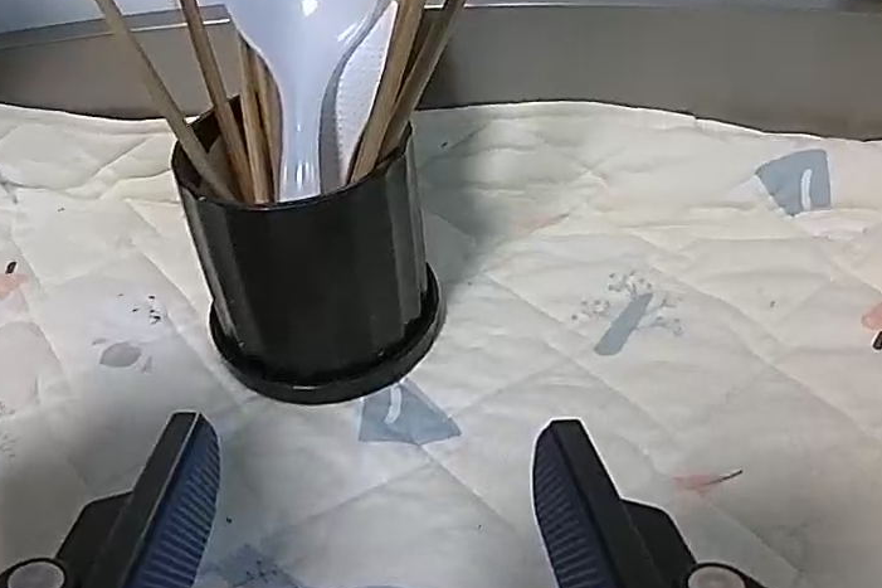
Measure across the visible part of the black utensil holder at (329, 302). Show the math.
Actual size ≈ 9.6 cm
Edge pixels: (207, 284), (424, 243)
Apparent size = √((424 - 207)² + (284 - 243)²) = 221 px
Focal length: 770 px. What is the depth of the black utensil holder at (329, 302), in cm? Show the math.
Distance = focal length · actual size / apparent size = 770 · 9.6 / 221 = 33.4 cm
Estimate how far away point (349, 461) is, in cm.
31.9
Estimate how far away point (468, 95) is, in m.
0.437
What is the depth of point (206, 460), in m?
0.117
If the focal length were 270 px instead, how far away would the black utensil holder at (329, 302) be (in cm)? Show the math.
Distance = focal length · actual size / apparent size = 270 · 9.6 / 221 = 11.7 cm
